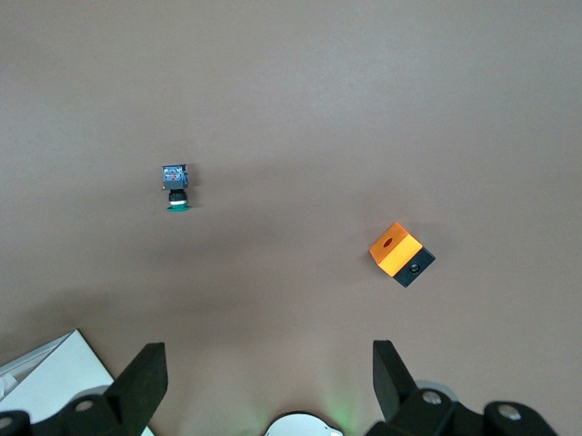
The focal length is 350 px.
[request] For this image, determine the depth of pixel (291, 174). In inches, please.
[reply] 23.9
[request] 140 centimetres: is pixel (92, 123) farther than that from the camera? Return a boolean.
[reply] False
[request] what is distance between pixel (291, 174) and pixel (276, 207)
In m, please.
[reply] 0.063
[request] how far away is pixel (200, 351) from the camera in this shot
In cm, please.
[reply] 70.2
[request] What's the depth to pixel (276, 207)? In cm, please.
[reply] 62.3
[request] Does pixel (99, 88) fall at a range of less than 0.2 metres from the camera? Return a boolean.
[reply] False
